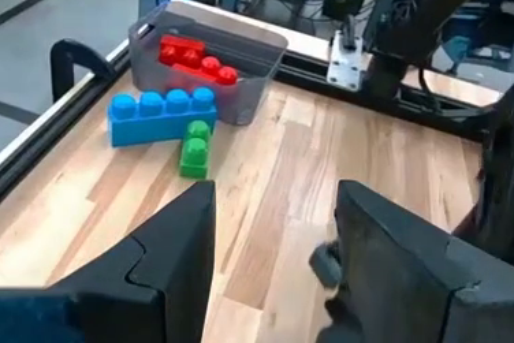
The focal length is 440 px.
If horizontal pixel positions are counted from the image's right edge, is the green brick at x=194, y=151's value larger or smaller than the gripper's?
Larger.
To keep the long blue brick at x=163, y=112 in the shot while discarding one half, left or right, which half goes?
Right.
If the long blue brick at x=163, y=112 were slid sideways to the farther side edge of the photo, which edge would it reach, right or left?
Right.
